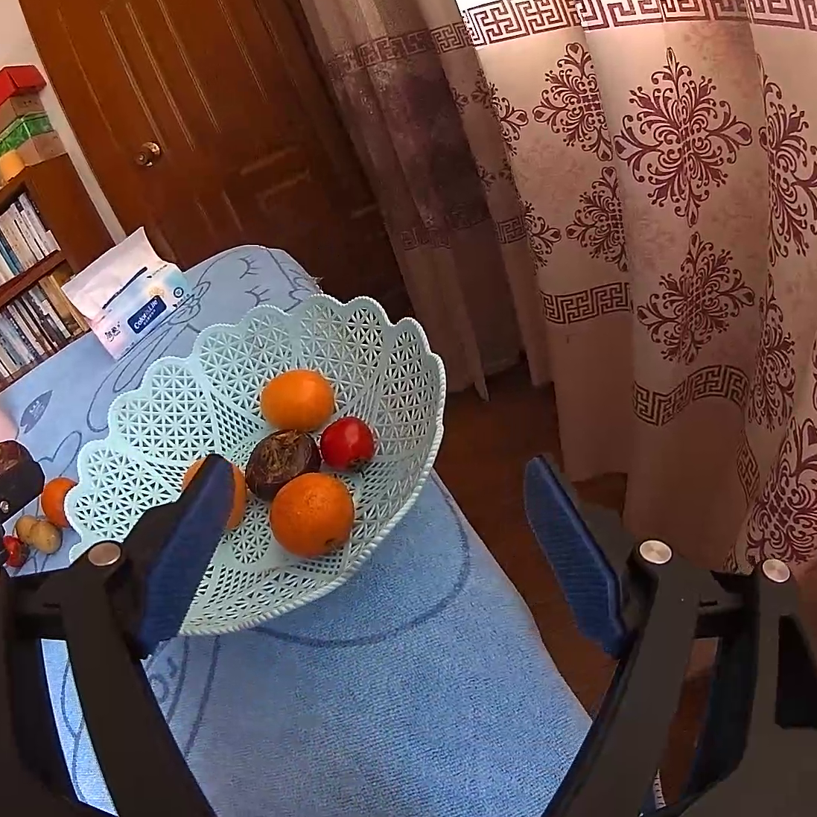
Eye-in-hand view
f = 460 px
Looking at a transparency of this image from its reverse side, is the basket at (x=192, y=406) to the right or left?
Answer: right
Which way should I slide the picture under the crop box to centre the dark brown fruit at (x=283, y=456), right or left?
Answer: right
